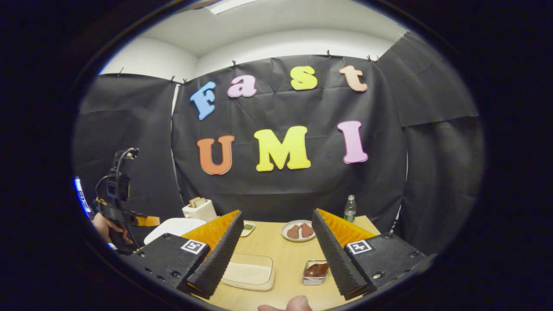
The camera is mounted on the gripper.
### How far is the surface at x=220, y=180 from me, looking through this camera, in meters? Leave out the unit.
0.938

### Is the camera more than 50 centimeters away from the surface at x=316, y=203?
yes

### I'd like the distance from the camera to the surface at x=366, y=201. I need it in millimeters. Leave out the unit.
745

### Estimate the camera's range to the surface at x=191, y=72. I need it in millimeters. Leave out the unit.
1148

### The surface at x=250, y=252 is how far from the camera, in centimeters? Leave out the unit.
48.4

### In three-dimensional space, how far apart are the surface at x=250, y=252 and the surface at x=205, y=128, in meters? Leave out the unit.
0.970

